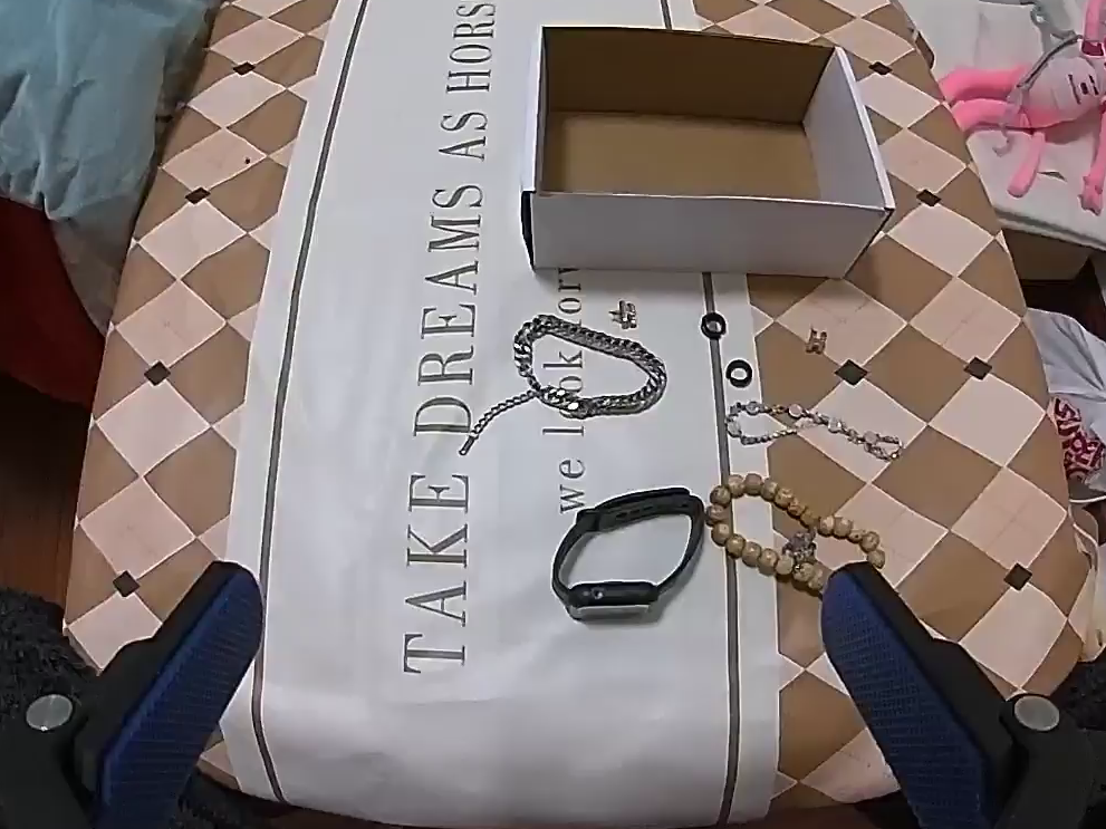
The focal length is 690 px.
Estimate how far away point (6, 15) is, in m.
0.30
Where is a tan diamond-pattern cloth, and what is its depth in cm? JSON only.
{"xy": [920, 347], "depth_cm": 34.3}
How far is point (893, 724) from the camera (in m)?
0.08
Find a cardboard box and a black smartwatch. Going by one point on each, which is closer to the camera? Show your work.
Cardboard box: pixel (672, 151), depth ≈ 39.5 cm
Black smartwatch: pixel (590, 598), depth ≈ 28.1 cm
Comparison: 28.1 < 39.5
Closer to the camera: black smartwatch
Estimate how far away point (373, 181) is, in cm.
39.3
